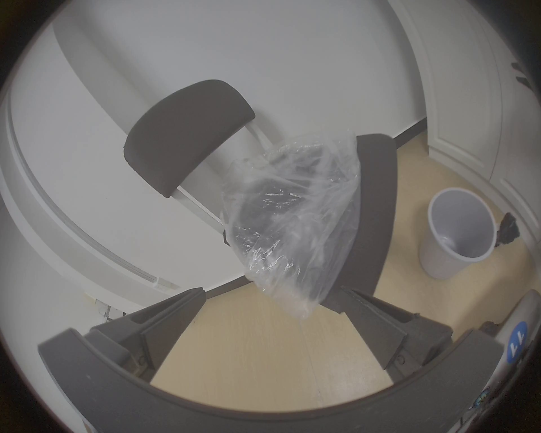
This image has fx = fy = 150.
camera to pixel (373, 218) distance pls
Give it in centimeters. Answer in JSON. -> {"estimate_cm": 17.8}
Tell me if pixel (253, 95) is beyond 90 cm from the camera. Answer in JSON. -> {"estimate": false}
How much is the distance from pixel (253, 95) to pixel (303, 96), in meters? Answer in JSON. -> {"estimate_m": 0.215}
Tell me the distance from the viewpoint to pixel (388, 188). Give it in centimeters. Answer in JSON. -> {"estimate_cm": 19.1}
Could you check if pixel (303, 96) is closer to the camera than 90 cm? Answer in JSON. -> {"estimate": true}
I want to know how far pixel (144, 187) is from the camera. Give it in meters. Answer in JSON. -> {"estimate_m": 0.361}
